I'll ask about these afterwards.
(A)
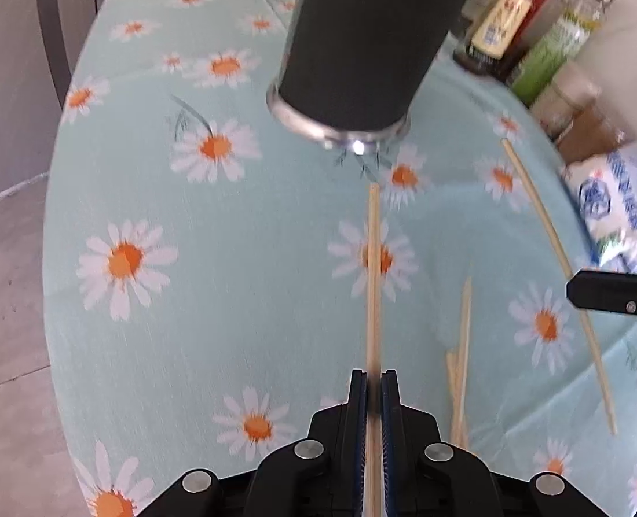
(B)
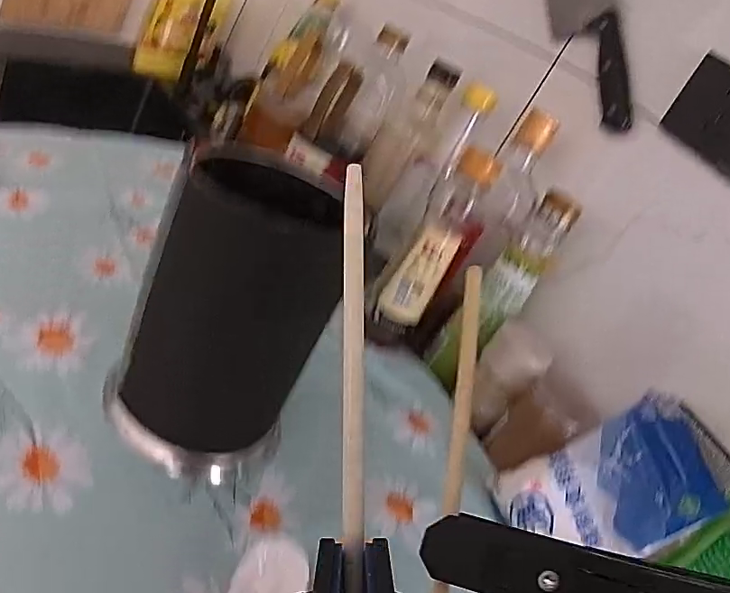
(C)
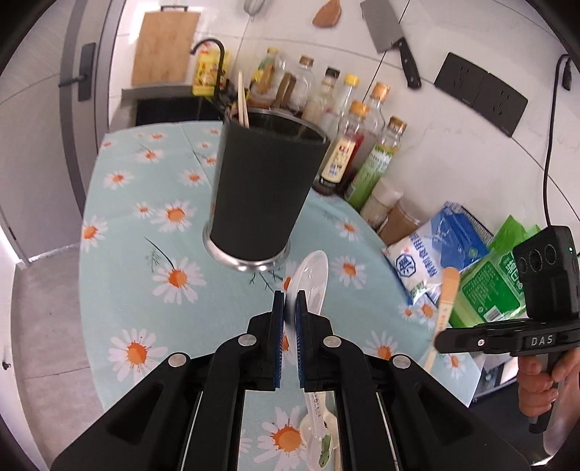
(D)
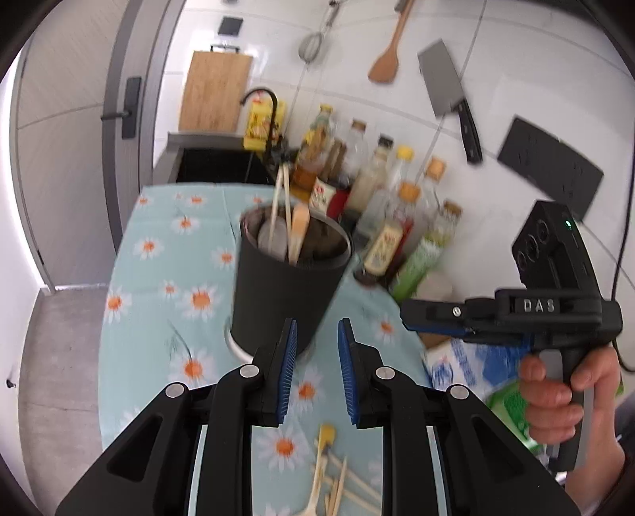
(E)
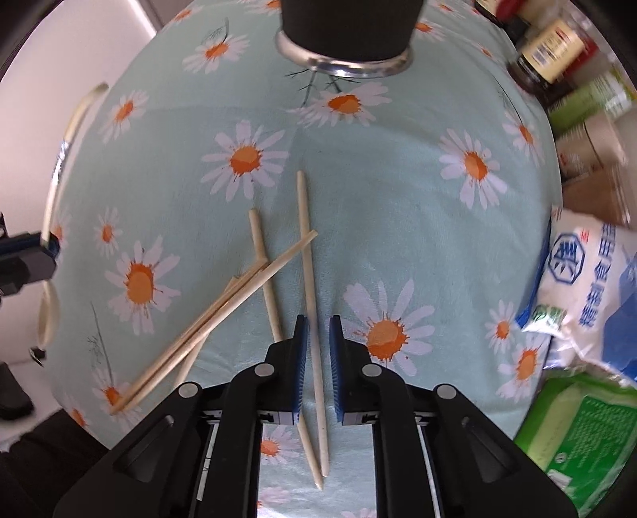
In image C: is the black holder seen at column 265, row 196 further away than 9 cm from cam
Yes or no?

yes

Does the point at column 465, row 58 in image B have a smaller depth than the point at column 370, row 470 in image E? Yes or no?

no

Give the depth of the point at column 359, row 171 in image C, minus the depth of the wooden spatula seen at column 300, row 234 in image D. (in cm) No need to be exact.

16 cm

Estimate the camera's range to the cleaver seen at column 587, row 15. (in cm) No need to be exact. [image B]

46 cm

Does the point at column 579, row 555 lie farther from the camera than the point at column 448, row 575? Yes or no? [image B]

no

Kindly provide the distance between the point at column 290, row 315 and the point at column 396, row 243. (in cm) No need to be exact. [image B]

32 cm

